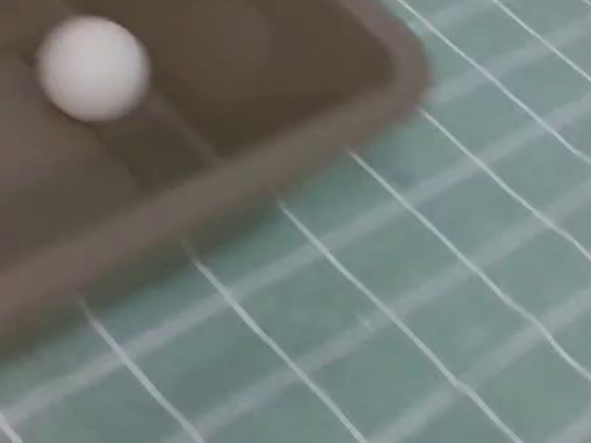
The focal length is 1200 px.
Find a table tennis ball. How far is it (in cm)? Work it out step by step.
Location: (95, 70)
Opposite edges: (48, 36), (138, 103)
Size in pixels = sqrt((138 - 48)^2 + (103 - 36)^2) = 112 px
Actual size ≈ 4.3 cm
Distance = focal length * actual size / size in pixels = 1200 * 4.3 / 112 = 46.1 cm
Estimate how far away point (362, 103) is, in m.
0.403
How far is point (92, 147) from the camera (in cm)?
45.5
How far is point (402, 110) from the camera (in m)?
0.406
